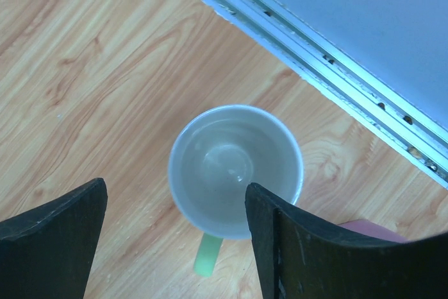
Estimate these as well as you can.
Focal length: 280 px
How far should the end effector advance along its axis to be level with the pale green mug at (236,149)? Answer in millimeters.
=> 88 mm in the pointing direction.
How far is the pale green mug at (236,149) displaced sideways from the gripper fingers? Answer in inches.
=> Roughly 2.1 in right for the pale green mug at (236,149).
